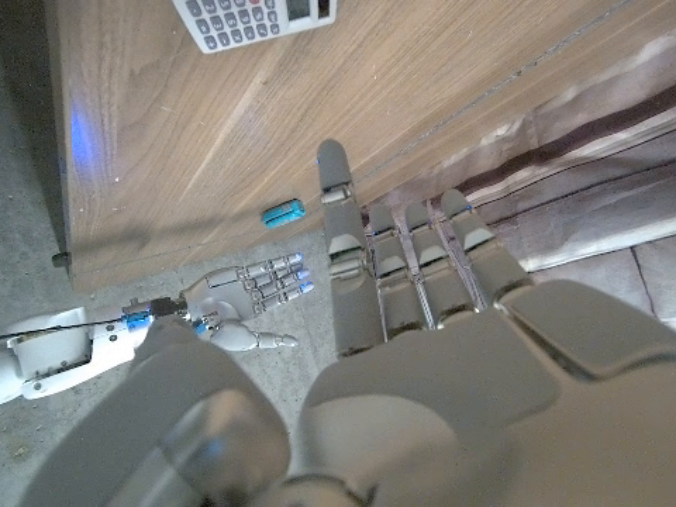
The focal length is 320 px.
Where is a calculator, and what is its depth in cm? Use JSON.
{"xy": [228, 23], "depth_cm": 17.6}
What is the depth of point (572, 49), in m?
0.433
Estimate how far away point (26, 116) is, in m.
0.729
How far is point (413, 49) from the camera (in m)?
0.286
